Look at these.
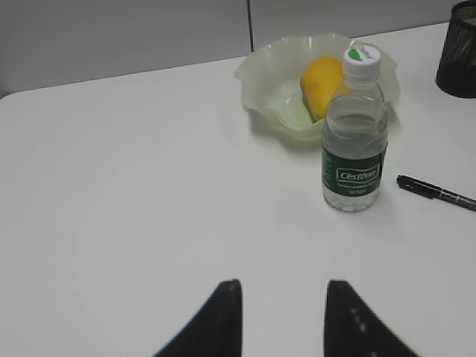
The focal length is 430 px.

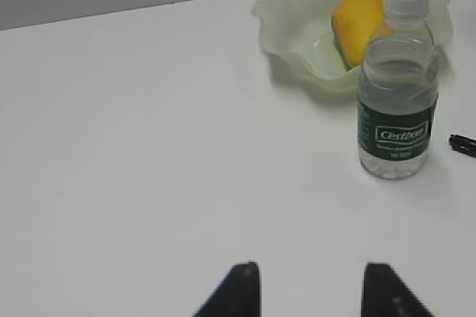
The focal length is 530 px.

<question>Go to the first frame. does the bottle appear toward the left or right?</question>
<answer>right</answer>
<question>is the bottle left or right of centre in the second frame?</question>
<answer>right</answer>
